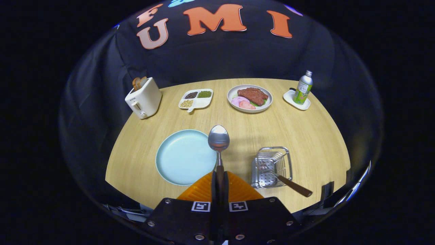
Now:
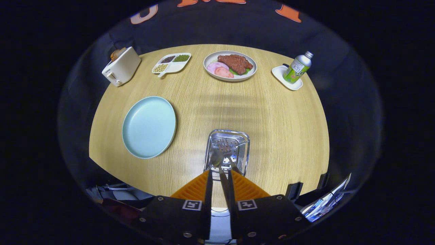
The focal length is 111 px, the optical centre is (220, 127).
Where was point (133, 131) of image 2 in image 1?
[168, 161]
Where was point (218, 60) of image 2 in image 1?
[238, 95]
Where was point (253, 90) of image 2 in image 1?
[274, 117]
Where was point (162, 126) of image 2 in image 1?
[201, 155]
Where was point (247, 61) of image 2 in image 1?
[262, 92]
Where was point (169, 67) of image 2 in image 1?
[195, 102]
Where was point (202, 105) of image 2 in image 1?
[235, 135]
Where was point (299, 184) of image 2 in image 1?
[331, 183]
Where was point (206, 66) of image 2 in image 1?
[230, 101]
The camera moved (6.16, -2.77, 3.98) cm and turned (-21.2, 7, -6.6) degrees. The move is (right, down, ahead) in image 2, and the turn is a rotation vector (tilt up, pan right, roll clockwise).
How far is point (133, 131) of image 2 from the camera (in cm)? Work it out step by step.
In image 1: (168, 161)
Lens distortion: too large to triangulate
Estimated depth ~ 27.2 cm
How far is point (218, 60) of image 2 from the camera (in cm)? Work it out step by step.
In image 1: (238, 95)
Lens distortion: too large to triangulate
Estimated depth ~ 35.0 cm
